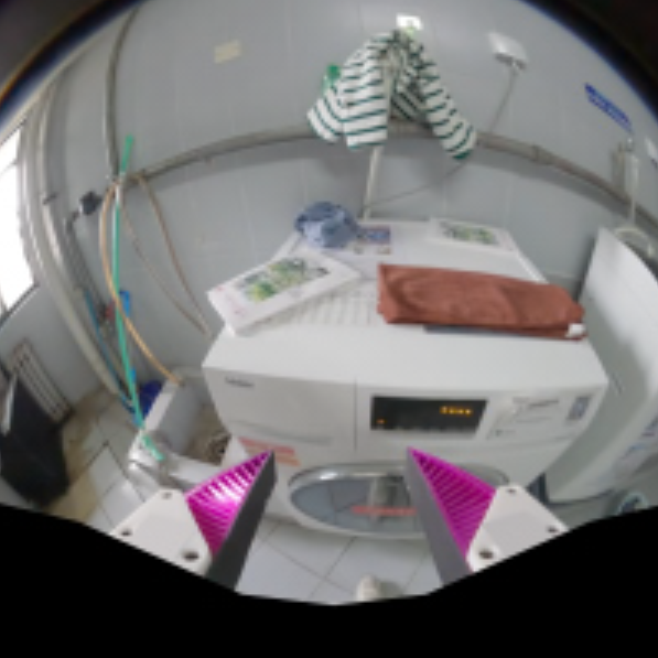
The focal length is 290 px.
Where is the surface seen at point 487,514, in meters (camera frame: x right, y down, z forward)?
(0.056, 0.064, 0.074)

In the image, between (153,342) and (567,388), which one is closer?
(567,388)

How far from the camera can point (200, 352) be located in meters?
1.307

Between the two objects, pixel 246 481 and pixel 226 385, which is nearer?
pixel 246 481

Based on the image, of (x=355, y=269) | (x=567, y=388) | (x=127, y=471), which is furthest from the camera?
(x=127, y=471)

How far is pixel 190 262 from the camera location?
1004 millimetres

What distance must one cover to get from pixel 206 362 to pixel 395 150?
69.5 cm

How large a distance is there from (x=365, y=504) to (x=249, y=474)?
492 mm

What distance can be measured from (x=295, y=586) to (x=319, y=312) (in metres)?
1.054

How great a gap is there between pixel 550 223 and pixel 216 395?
990mm

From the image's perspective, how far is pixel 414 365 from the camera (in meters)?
0.332

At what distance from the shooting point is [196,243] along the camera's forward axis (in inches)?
37.29

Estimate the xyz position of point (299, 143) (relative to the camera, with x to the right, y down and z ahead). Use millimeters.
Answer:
(-86, -527, 696)

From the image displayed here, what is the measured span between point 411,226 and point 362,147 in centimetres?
29.2

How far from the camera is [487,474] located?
390mm

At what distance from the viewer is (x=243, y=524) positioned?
0.299 ft

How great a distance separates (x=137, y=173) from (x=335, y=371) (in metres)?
0.974

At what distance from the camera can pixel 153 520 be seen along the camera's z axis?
6.8cm

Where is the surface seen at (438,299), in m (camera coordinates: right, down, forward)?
(0.163, -0.046, 0.412)

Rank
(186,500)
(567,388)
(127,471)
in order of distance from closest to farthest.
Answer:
(186,500) < (567,388) < (127,471)

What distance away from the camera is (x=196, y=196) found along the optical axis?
835 mm

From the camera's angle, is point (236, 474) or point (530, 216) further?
point (530, 216)

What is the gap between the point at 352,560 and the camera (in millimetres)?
839
